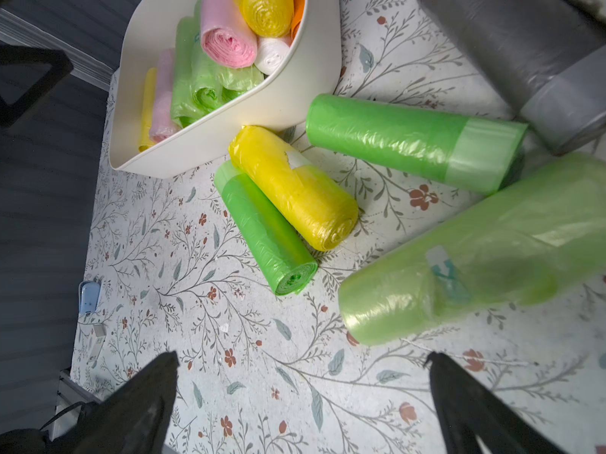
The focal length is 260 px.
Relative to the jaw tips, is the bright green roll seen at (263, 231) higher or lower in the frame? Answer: Higher.
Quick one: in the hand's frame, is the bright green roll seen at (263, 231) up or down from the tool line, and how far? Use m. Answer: Down: 0.021 m.
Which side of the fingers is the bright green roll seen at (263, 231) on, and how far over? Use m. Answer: Left: 0.039 m.
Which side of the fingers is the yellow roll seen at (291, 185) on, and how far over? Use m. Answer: Left: 0.013 m.
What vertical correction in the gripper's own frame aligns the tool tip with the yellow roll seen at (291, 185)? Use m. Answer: Up: 0.020 m.
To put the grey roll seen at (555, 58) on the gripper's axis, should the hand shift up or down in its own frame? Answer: Up.
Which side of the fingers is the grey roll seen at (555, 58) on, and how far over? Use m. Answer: Right: 0.128 m.
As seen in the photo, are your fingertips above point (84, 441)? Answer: Yes.
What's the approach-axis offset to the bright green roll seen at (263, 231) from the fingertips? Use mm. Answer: 138 mm.
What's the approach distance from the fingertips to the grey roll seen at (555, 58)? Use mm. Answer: 91 mm.
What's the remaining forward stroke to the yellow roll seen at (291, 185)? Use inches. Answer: 5.3 in.
